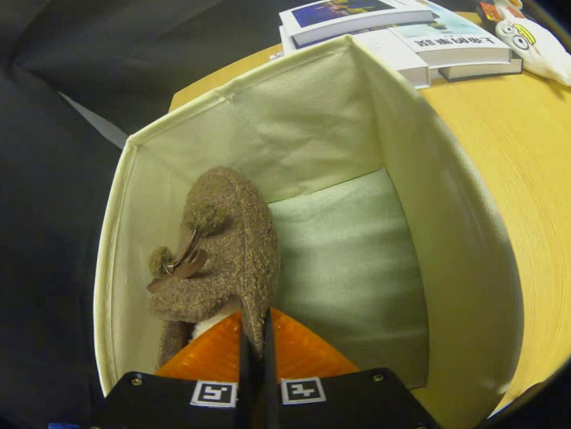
(1) what is distance of the open cream fabric storage box @ column 452, row 233 to the camera
Give it in centimeters. Just the number.
Solution: 10.5
(2) what is distance of point column 277, row 391 to the camera
Give it in centimeters. Just the number.
Solution: 6.4
(3) what is distance of point column 412, row 79 to the camera
Give it in centimeters. Just the number.
Solution: 22.2
